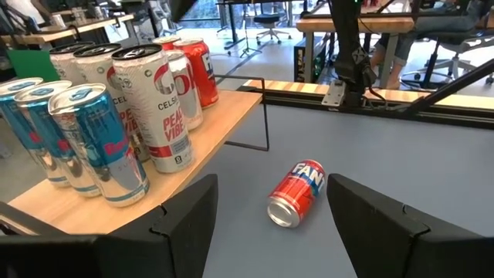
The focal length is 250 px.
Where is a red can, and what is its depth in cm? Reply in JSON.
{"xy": [194, 47], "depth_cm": 42.5}
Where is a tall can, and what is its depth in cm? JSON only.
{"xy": [81, 107], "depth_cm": 21.4}
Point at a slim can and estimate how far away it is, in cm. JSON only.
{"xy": [32, 99], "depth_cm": 23.2}
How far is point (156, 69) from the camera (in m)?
0.256
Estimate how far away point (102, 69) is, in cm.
27.6
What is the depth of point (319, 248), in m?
0.370
